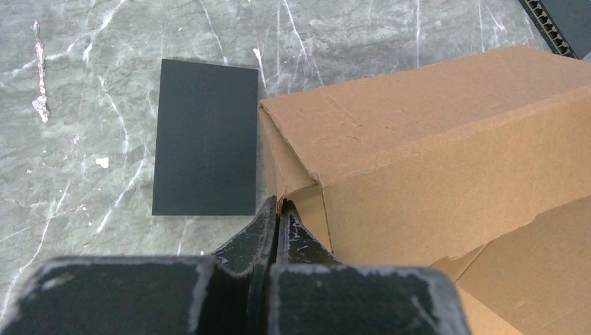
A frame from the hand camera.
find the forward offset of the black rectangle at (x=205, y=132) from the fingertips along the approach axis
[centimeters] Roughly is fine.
14
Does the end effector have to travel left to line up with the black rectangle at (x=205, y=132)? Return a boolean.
true
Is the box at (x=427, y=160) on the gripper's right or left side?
right
